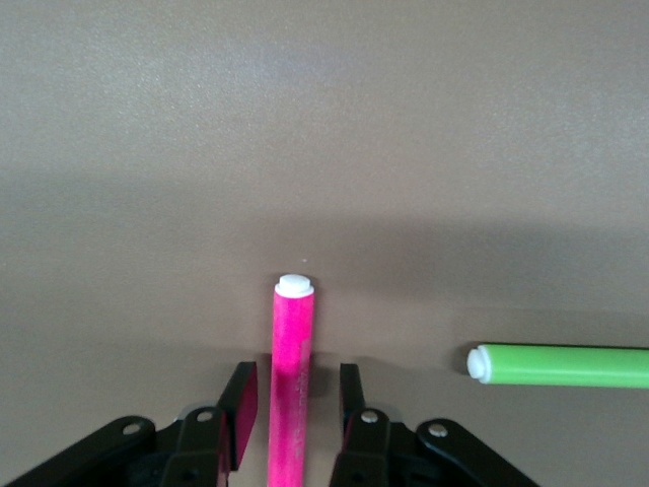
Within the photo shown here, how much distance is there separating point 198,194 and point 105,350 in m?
0.081

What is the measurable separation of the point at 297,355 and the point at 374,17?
0.127m

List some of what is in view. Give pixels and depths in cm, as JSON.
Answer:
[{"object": "magenta pen", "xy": [292, 334], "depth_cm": 14.8}, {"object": "green pen", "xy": [563, 365], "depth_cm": 15.2}]

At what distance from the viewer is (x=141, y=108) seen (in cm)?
14.8

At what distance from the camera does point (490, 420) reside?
0.169 m

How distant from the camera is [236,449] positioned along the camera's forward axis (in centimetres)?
12.6

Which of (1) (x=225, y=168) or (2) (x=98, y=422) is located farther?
(2) (x=98, y=422)

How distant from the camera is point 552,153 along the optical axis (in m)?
0.147

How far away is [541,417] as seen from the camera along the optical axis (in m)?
0.168

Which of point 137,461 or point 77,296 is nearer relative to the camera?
point 137,461

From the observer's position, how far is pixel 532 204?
0.151 meters

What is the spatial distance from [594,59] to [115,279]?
0.203 metres

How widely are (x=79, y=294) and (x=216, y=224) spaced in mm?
67

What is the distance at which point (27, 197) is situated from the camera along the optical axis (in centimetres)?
15.7

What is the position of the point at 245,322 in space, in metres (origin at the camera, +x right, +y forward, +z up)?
(-0.034, 0.164, -0.032)

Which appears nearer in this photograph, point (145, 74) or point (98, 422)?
point (145, 74)

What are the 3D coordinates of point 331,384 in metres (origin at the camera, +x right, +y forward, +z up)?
(0.002, 0.168, -0.060)

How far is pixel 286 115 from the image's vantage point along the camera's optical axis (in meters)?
0.147
